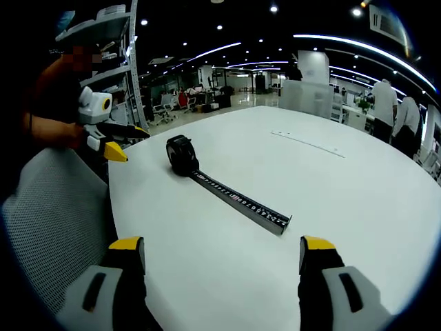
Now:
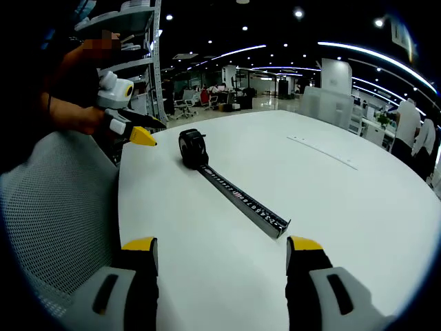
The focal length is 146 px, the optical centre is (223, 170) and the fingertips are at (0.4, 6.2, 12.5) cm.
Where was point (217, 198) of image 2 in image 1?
[213, 202]
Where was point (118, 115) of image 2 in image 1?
[95, 131]
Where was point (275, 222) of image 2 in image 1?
[277, 220]
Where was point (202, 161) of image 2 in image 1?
[192, 166]
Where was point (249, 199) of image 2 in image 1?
[247, 200]
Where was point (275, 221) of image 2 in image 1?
[277, 218]
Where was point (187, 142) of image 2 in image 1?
[176, 149]
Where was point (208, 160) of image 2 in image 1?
[199, 165]
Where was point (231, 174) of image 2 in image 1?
[223, 177]
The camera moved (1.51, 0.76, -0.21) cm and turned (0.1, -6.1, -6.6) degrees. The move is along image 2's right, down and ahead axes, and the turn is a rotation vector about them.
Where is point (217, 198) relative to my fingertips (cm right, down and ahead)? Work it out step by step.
Same point in image 1: (213, 202)
Lens distortion: small
With the camera's turn undone = (213, 202) rotated by (-0.1, 6.1, 6.6) degrees = (225, 202)
Disparity in x = 225 - 217 = 8 px, too small to triangulate
Depth by eye ≈ 25.7 cm
Right of the camera ≈ -1.1 cm
Down from the camera ≈ 5.1 cm
From the fingertips = (right, down, depth) - fingertips = (-1.1, 5.1, 25.7) - (0.4, 6.2, 12.5) = (-1.5, -1.1, 13.2) cm
Between the fingers? no
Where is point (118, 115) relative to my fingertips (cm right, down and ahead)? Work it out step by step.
Same point in image 1: (95, 131)
Lens distortion: too large to triangulate
Depth by eye ≈ 20.6 cm
Right of the camera ≈ -19.4 cm
Down from the camera ≈ -10.2 cm
From the fingertips = (right, down, depth) - fingertips = (-19.4, -10.2, 20.6) - (0.4, 6.2, 12.5) = (-19.8, -16.4, 8.1) cm
Between the fingers? no
